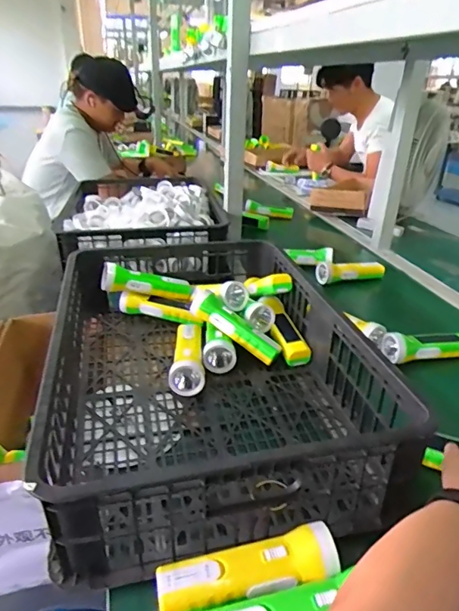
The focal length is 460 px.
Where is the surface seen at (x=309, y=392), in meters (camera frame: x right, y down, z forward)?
(0.124, 0.135, 0.713)

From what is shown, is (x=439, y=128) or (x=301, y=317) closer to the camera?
(x=301, y=317)

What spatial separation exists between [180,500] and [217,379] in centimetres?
23.0

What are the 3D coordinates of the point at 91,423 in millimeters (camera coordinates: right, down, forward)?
(-190, 163, 630)

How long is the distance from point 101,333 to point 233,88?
0.600 metres

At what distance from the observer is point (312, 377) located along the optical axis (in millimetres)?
749

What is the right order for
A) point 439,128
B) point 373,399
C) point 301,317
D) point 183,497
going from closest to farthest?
point 183,497
point 373,399
point 301,317
point 439,128

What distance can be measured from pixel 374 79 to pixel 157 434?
1.975 m

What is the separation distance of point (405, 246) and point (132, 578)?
1.182 m

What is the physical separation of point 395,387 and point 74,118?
140.2 cm

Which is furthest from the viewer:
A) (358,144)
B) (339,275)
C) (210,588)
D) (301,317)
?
(358,144)

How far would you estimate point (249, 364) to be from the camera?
75.9 centimetres

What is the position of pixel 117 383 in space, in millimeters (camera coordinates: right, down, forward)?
(-175, 123, 717)

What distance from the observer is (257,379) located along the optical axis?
0.735m

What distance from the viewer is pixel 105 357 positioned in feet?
2.541

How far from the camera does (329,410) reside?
0.675 m

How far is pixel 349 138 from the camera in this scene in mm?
2322

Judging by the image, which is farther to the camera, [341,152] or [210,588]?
[341,152]

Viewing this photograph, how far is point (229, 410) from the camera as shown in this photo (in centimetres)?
67.4

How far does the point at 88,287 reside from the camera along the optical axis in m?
0.867

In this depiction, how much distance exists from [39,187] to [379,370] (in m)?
1.331

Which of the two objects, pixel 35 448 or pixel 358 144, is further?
pixel 358 144

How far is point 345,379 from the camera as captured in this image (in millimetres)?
666
